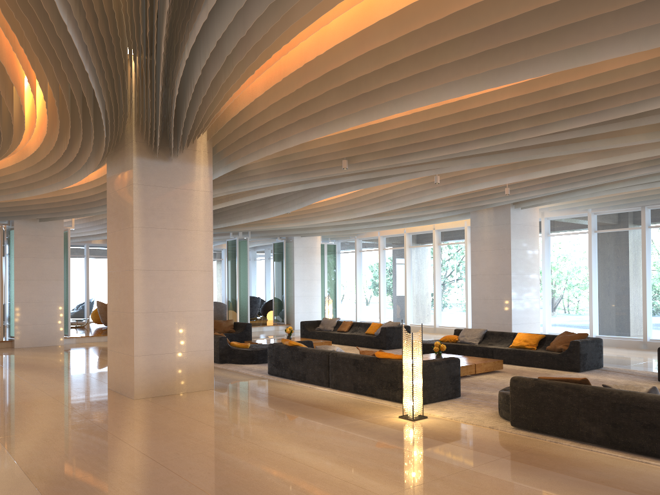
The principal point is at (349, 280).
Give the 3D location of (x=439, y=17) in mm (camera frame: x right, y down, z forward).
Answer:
(753, -2196, 4778)

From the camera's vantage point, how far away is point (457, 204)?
14.0 m

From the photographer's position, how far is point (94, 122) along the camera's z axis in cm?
905

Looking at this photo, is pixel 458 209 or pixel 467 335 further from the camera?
pixel 458 209

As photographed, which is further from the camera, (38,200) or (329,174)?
(38,200)

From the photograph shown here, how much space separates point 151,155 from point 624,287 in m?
11.9

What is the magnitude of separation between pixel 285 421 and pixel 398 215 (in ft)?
32.7

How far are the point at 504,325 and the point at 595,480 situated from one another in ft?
32.1

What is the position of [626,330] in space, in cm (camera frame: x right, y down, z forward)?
(705, 129, 1458)

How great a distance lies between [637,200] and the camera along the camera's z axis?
13.8 m

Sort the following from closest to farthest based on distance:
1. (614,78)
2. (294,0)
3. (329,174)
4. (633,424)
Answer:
(294,0) < (633,424) < (614,78) < (329,174)

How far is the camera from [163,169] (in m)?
8.58

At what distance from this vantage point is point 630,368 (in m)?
10.9

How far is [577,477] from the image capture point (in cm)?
475

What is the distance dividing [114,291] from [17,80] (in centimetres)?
336

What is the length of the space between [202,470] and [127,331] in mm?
4068

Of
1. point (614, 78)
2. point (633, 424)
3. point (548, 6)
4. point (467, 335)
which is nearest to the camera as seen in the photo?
point (548, 6)

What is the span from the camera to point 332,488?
4551mm

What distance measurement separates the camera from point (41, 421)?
6928mm

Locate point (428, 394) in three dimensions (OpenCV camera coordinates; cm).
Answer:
(106, 152, 764)

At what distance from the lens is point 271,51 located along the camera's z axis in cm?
575

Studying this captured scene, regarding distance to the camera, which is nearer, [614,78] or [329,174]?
[614,78]

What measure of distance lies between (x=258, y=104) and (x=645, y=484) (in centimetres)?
591
